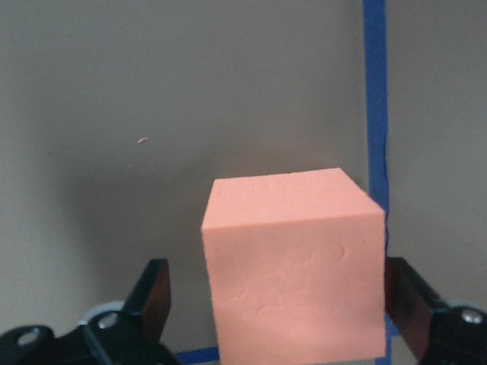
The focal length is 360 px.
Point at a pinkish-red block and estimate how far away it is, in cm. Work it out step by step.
Pixel: (293, 241)
Endpoints: (209, 276), (384, 260)
Apparent size = √((384 − 209)² + (276 − 260)²) = 176 px
Real size ≈ 6.1 cm
Depth = focal length × real size / apparent size = 360 × 6.1 / 176 = 12.5 cm
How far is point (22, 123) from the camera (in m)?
0.167
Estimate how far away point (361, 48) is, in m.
0.161
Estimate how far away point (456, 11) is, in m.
0.158
